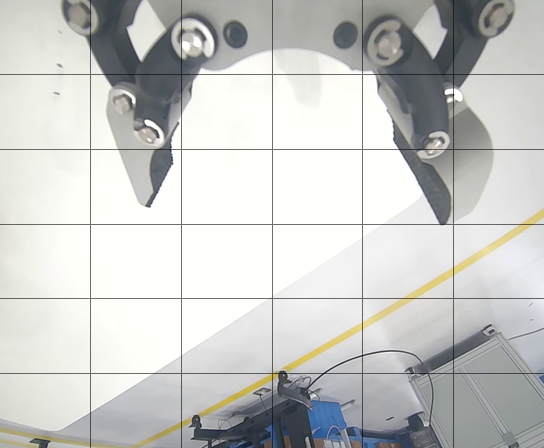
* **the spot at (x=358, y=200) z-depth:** 31.0cm
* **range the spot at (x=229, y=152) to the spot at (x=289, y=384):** 224.3cm
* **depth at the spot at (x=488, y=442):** 178.7cm
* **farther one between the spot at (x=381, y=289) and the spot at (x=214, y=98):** The spot at (x=381, y=289)
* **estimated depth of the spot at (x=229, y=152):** 25.7cm
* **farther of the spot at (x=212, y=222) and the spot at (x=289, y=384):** The spot at (x=289, y=384)
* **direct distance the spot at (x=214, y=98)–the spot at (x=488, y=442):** 297.1cm
